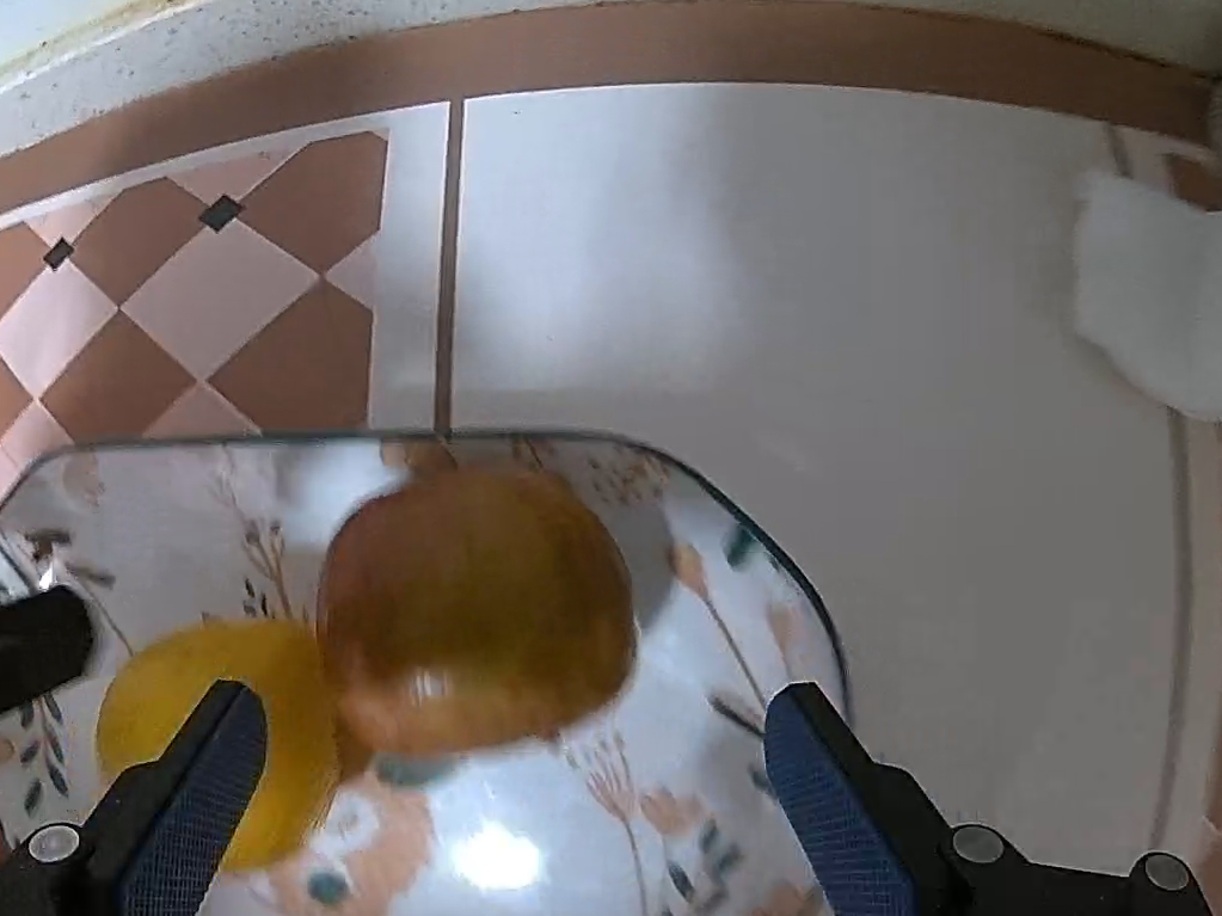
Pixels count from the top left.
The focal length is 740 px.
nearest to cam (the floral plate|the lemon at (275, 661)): the lemon
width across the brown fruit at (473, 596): 60 mm
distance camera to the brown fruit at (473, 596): 127 mm
